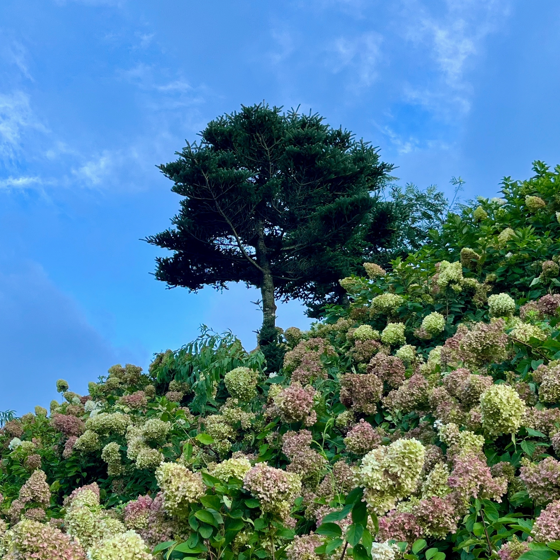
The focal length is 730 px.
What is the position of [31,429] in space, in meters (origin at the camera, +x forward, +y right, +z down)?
(8.21, -2.80, 1.68)

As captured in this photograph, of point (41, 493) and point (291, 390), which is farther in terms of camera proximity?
point (41, 493)

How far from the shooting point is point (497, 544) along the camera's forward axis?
2816 mm

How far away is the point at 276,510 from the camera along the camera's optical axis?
8.54 feet

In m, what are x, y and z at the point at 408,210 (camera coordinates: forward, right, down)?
(22.66, 4.02, -2.17)

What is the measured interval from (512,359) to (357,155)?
649 inches

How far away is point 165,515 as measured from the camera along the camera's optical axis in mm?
2712

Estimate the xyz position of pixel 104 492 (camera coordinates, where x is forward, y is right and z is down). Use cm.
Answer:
(587, -141, 170)

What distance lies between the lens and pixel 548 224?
8.22 metres

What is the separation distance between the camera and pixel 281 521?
269cm

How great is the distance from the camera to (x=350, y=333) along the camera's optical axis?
6095 millimetres

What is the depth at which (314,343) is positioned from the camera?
618cm

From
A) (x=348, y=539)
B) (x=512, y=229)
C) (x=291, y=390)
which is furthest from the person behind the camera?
(x=512, y=229)

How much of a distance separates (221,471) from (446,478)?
35.2 inches

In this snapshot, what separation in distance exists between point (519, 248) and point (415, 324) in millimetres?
1468

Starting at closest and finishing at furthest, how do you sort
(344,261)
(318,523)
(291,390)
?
1. (318,523)
2. (291,390)
3. (344,261)

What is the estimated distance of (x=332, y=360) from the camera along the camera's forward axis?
5.96 meters

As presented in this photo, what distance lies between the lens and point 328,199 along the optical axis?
767 inches

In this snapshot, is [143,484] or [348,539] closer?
[348,539]

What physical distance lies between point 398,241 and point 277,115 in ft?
16.0

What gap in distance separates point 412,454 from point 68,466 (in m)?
4.76

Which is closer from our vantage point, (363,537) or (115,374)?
(363,537)

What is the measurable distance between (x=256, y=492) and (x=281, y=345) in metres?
6.30
